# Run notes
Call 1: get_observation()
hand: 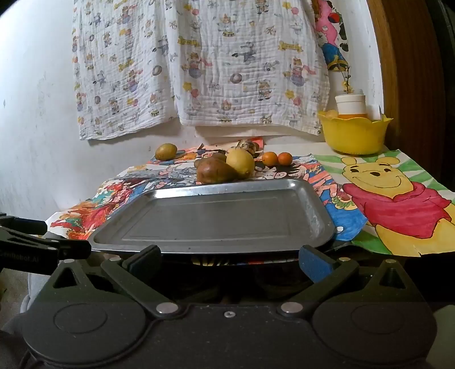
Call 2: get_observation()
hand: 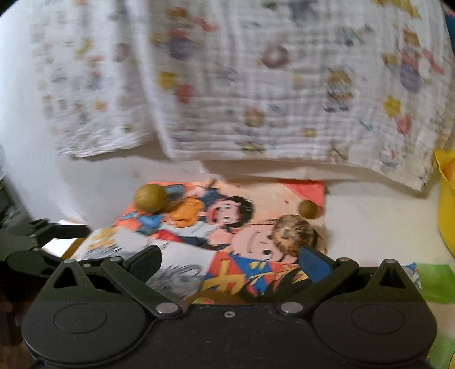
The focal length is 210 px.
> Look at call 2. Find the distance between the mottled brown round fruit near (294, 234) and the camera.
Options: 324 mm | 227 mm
227 mm
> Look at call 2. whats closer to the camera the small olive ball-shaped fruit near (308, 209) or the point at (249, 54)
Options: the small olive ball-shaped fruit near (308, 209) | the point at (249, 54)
the point at (249, 54)
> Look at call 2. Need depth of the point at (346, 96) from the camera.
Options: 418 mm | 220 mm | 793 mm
220 mm
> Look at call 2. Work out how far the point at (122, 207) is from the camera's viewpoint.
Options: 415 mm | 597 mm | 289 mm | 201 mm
597 mm
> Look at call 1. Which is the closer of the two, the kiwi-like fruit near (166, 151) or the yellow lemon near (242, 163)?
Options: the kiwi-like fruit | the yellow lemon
the yellow lemon
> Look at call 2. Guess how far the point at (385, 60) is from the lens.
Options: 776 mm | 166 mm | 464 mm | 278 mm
166 mm
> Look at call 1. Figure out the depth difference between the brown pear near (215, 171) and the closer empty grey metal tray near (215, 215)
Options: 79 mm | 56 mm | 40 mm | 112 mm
79 mm
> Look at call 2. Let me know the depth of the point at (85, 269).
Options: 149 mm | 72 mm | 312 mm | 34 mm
72 mm
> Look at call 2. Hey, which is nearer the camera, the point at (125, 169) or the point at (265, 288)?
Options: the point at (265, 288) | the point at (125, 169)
the point at (265, 288)
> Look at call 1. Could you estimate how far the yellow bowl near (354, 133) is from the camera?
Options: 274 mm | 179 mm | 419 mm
419 mm
